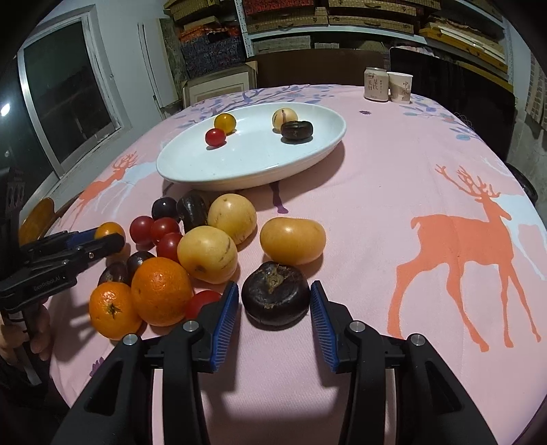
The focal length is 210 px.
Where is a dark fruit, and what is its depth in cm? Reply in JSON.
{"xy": [275, 295], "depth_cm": 11.4}
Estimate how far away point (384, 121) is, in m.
0.314
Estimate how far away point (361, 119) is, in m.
0.323
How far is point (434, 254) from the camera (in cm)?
13.1
